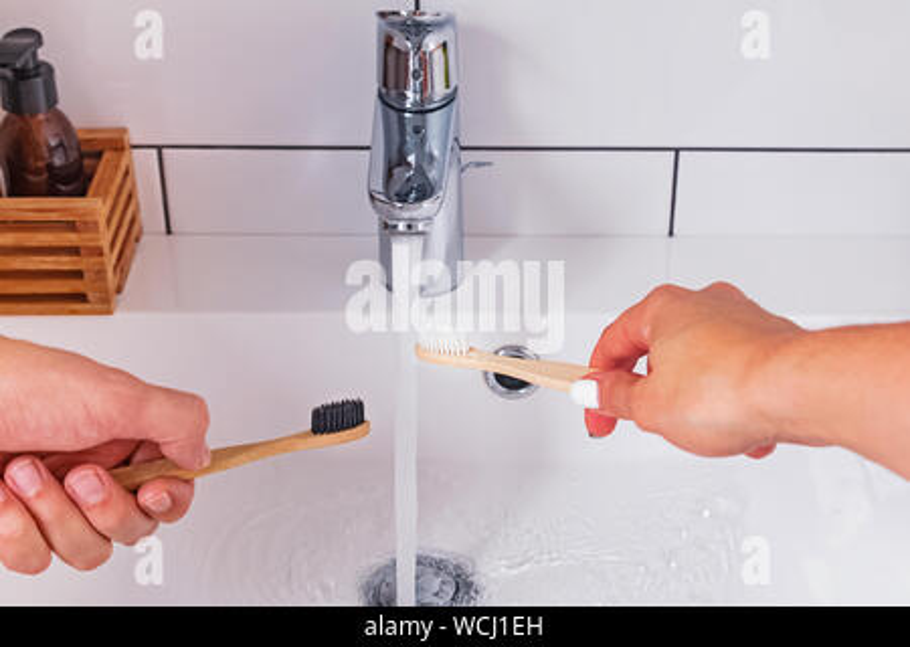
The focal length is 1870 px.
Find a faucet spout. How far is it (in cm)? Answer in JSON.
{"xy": [417, 144], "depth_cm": 98.6}
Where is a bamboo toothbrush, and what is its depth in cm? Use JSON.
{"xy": [237, 455], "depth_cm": 92.7}
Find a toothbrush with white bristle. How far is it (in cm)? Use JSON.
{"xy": [512, 366], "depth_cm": 96.3}
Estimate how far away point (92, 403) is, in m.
0.905
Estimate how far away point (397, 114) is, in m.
0.985
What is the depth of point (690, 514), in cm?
106.6
